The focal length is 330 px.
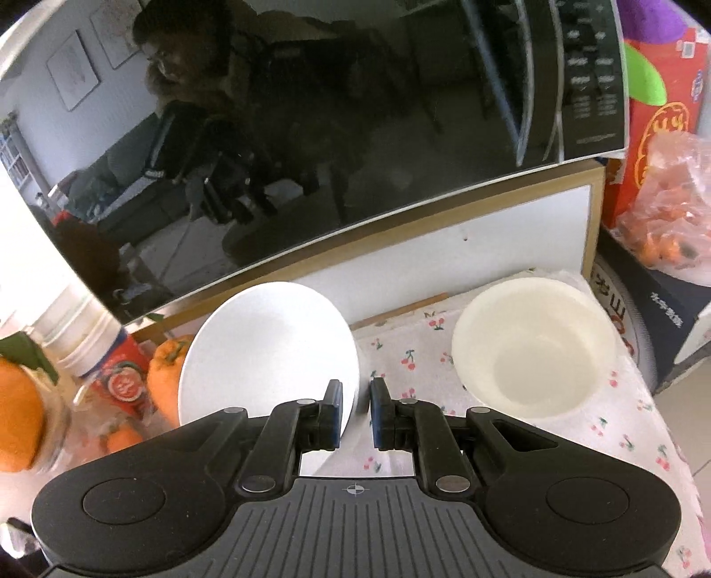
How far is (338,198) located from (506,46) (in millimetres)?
145

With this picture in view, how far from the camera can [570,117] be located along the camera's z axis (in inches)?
6.38

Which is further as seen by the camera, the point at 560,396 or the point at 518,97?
the point at 560,396

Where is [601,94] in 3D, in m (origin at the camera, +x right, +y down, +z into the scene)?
(0.171, -0.149, 0.147)

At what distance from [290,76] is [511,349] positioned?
244 millimetres

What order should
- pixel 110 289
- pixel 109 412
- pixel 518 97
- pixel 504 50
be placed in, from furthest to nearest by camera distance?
pixel 109 412, pixel 110 289, pixel 518 97, pixel 504 50

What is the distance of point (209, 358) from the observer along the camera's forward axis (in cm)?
15.7

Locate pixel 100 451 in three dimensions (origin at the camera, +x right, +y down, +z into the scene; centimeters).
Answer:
(-22.0, 12.4, 20.1)

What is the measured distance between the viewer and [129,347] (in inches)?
10.88

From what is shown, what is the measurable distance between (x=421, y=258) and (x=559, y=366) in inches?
5.91

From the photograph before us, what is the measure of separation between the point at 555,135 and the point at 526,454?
0.207m

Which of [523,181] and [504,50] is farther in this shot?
[523,181]

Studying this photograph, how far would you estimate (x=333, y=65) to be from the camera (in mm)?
142

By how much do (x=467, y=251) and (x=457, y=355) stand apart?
0.118m

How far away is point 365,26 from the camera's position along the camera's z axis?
127 millimetres

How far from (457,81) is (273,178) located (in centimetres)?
12.4

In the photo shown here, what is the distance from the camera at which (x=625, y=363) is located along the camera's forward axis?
0.631ft

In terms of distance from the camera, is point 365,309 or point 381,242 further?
point 365,309

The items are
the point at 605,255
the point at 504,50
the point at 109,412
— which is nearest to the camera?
the point at 504,50

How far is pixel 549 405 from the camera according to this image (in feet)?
0.635

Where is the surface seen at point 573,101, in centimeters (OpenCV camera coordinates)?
(14.4, -13.7, 15.3)

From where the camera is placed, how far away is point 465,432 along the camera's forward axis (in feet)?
0.270

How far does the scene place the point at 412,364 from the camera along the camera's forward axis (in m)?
0.270
